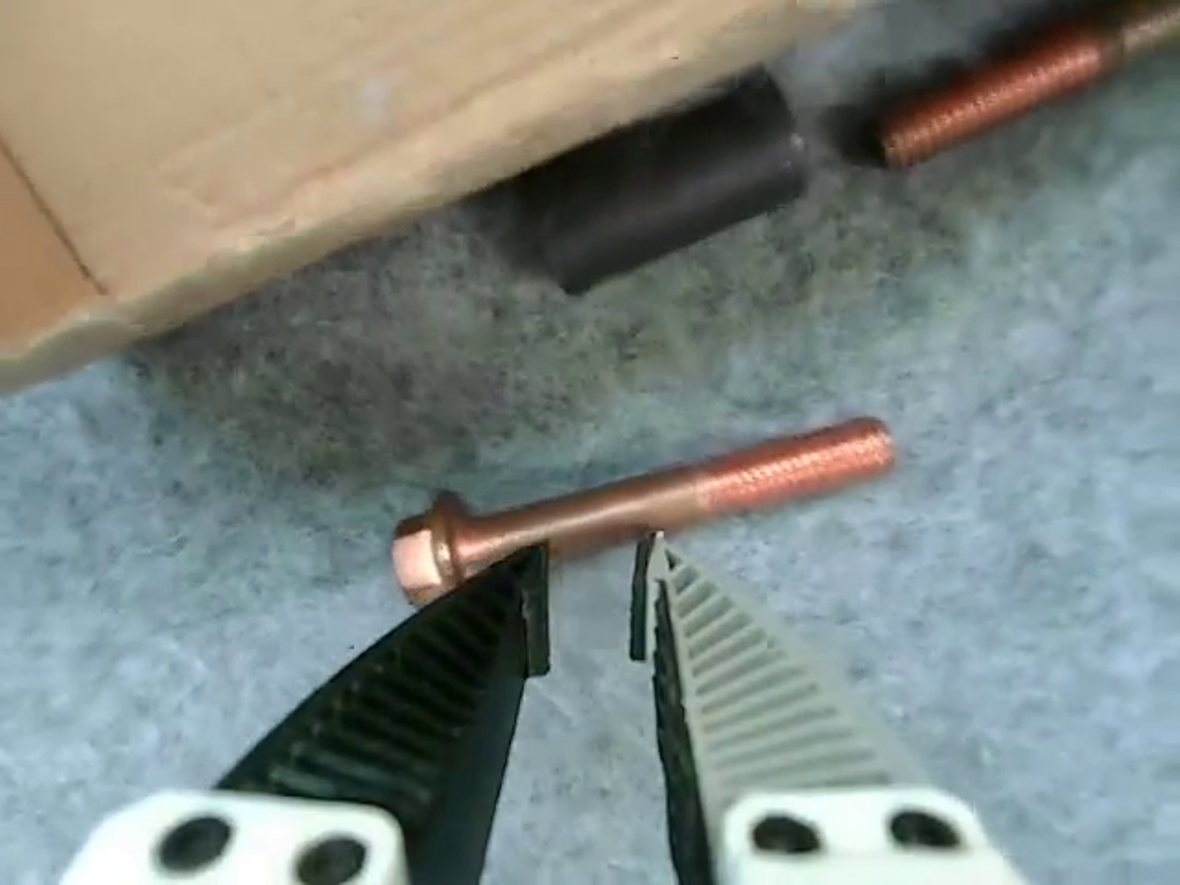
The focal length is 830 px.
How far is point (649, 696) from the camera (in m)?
0.144
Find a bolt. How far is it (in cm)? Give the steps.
Pixel: (648, 504)
Endpoints: (393, 559), (884, 425)
Apparent size = √((884 − 393)² + (559 − 425)²) = 509 px
Actual size ≈ 7.7 cm
Depth = focal length × actual size ÷ apparent size = 830 × 7.7 ÷ 509 = 12.6 cm
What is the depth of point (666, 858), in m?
0.155
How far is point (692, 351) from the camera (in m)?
0.125
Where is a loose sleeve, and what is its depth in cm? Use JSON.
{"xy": [673, 176], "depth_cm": 10.2}
